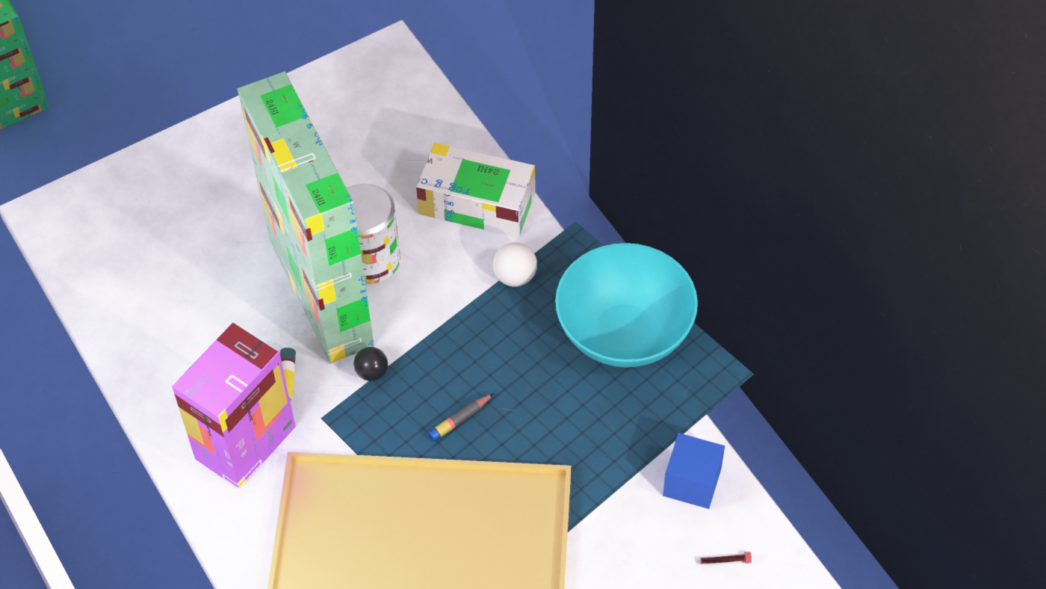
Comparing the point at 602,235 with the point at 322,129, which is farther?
the point at 602,235

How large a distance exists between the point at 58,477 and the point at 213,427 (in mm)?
911

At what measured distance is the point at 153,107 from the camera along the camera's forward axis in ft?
10.747

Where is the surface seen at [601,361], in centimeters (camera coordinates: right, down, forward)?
(9.0, 7.6, 219.3)

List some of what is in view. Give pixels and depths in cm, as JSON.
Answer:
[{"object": "bowl", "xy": [626, 304], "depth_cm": 228.8}, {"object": "box", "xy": [476, 190], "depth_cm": 231.7}]

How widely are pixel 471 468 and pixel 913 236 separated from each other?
58.3cm

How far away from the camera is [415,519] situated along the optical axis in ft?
7.007

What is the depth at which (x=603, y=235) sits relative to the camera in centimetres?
311.9

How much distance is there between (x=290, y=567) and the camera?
2105 mm

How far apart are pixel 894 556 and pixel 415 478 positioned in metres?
0.876

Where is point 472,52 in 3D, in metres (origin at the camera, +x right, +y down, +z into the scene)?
(-0.087, -0.417, 3.334)

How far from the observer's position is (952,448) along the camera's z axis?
241.4cm

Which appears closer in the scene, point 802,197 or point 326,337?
point 326,337

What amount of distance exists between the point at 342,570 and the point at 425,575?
0.297 feet

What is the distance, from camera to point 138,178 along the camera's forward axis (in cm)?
240.5

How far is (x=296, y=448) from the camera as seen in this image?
219.0 centimetres

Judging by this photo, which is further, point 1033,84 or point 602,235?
point 602,235

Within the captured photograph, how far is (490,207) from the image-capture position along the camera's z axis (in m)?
2.311
